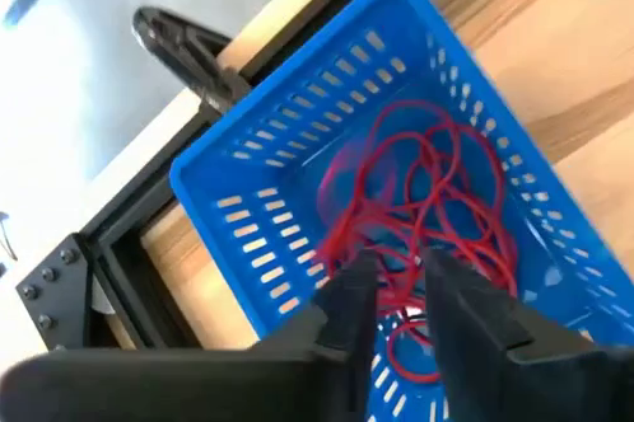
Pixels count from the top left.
* **the blue basket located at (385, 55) lateral position vs fingertips (m; count right as positive):** -0.003
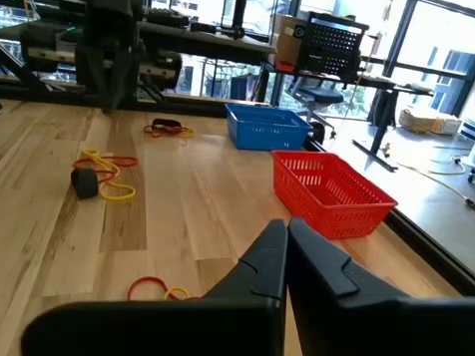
* **the red basket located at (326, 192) lateral position vs fingertips (m; count right as positive):** 0.093
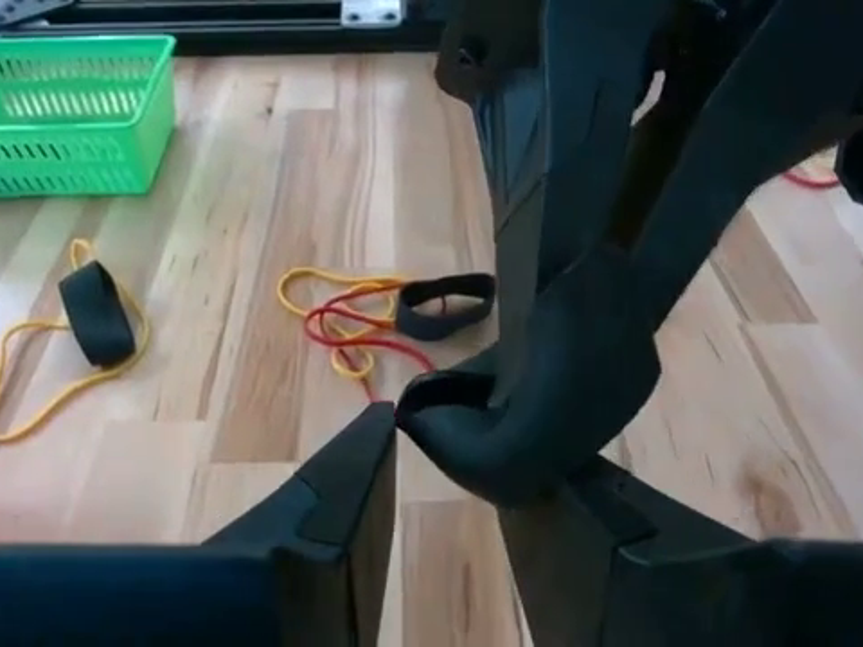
* **the green basket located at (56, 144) lateral position vs fingertips (m; positive means right):** -0.208
